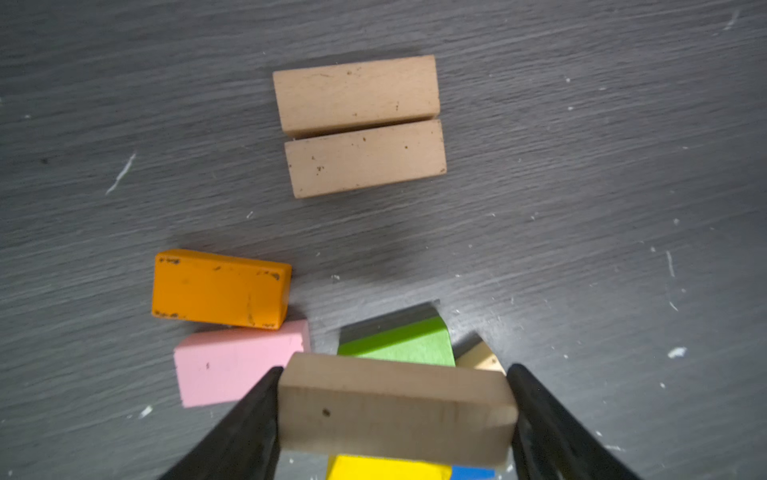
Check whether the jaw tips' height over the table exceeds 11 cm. No.
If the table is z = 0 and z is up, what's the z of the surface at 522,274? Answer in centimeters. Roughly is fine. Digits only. 0
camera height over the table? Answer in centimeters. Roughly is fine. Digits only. 14
